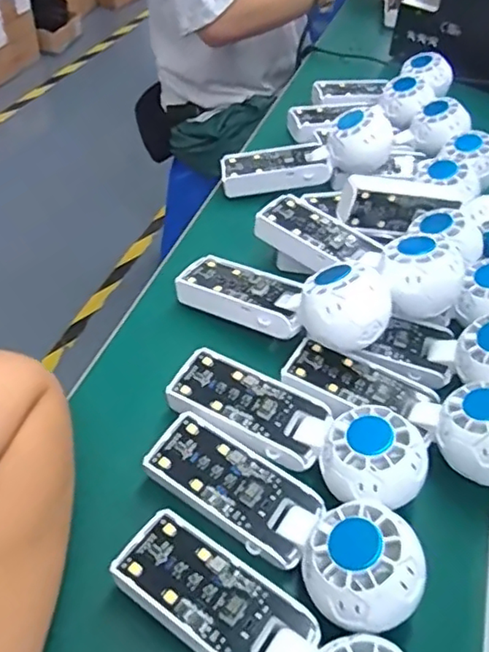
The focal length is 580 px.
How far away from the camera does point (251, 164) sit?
59.1 centimetres

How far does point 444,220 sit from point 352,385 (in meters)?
0.176

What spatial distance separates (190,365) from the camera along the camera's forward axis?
413 mm

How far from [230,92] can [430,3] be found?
36.6 cm

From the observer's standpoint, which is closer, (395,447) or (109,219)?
(395,447)

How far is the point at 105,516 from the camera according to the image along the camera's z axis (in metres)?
0.363

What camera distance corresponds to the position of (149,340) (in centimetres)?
46.7

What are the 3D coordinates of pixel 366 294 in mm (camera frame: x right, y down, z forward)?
(82, -21, 388)

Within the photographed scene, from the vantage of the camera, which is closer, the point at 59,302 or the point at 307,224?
the point at 307,224

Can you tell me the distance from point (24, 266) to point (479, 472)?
1725 millimetres

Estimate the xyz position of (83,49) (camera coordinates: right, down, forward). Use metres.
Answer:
(-0.707, -1.214, 2.514)

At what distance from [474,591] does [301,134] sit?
1.572ft

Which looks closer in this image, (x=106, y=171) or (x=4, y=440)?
(x=4, y=440)

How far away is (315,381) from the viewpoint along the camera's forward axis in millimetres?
408

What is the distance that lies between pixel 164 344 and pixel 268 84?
717mm

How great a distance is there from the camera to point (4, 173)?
1.759m

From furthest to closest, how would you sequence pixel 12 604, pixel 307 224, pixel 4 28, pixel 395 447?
pixel 4 28 → pixel 307 224 → pixel 395 447 → pixel 12 604

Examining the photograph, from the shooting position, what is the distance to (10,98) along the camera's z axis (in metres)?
2.210

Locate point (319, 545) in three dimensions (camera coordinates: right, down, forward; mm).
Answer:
(40, 115, 309)

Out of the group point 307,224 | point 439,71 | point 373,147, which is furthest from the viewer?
point 439,71

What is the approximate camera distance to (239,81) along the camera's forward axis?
1.000 metres

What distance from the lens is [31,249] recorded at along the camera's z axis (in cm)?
182.9

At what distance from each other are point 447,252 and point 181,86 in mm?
755
